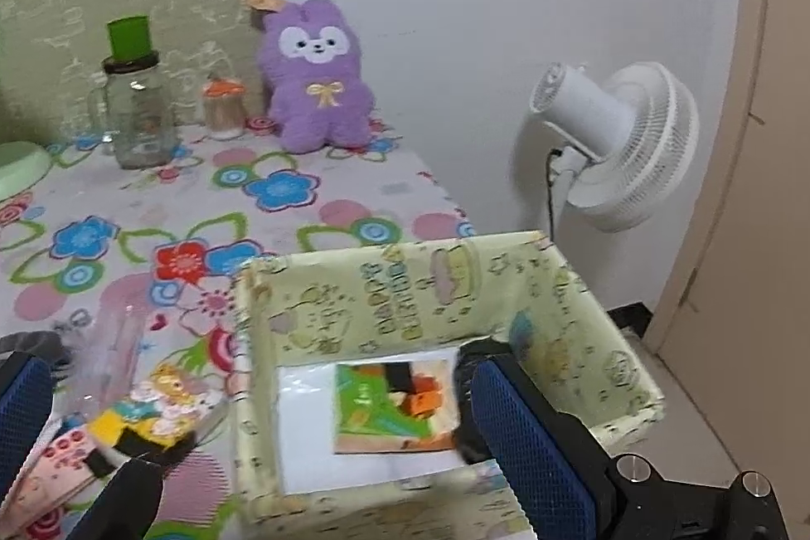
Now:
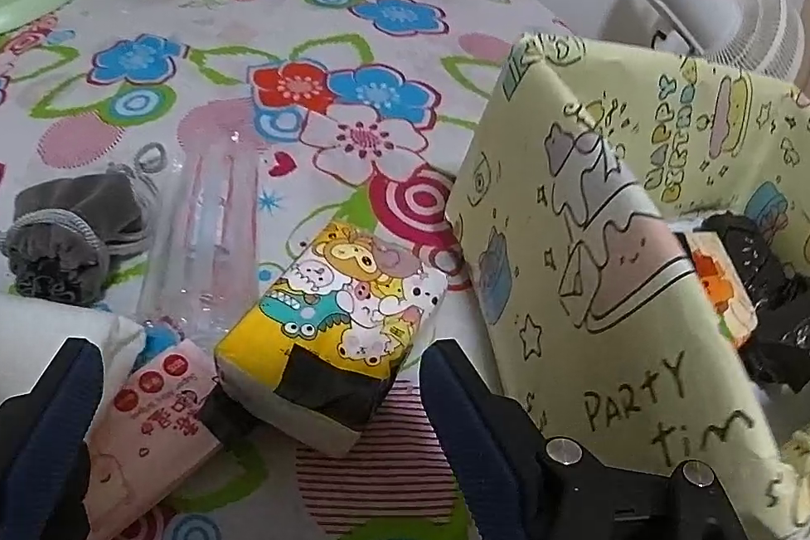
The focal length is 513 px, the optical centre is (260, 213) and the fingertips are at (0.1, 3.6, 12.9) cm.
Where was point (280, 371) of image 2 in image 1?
[116, 439]
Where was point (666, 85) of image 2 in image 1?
[369, 269]
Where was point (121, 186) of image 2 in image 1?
[55, 339]
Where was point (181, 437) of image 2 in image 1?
[74, 470]
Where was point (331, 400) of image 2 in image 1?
[143, 454]
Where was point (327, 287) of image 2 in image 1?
[149, 398]
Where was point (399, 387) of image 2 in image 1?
[195, 454]
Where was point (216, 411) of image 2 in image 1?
[93, 458]
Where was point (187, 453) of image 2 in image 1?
[77, 478]
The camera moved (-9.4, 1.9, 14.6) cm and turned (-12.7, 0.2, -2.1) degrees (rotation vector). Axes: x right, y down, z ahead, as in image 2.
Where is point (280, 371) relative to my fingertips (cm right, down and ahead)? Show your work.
Same point in image 1: (116, 439)
Lens distortion: too large to triangulate
Depth by eye ≈ 14.5 cm
Right of the camera = (x - centre x) · depth / focal length = (280 - 260) · 14.5 / 513 = 0.6 cm
Down from the camera = (y - centre y) · depth / focal length = (371 - 213) · 14.5 / 513 = 4.5 cm
Offset = (right, down, depth) - fingertips = (0.6, 4.5, 14.5) - (0.1, 3.6, 12.9) = (0.5, 0.9, 1.6) cm
Would closing now pinch that exact spot? maybe
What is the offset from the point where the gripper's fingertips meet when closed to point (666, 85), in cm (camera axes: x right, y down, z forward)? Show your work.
Same point in image 1: (369, 269)
Lens distortion: too large to triangulate
Depth by eye ≈ 14.6 cm
Right of the camera ≈ 15.6 cm
Down from the camera ≈ -4.9 cm
Offset = (right, down, depth) - fingertips = (15.6, -4.9, 14.6) - (0.1, 3.6, 12.9) = (15.5, -8.5, 1.7) cm
Would closing now pinch that exact spot? no
